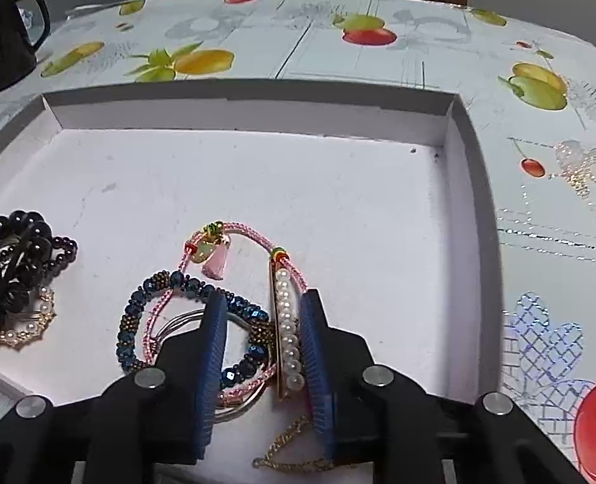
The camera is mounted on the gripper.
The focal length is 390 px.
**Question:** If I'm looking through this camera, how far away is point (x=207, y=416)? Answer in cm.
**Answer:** Approximately 7.7 cm.

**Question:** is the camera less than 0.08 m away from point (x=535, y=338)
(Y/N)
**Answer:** N

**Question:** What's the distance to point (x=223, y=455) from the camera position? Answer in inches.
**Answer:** Approximately 4.8 in.

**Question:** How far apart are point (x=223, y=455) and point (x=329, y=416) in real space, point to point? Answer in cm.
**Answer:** Roughly 6.9 cm.

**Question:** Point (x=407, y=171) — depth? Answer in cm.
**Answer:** It's about 20.3 cm away.

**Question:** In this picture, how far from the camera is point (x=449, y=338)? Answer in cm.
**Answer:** Close to 14.2 cm.

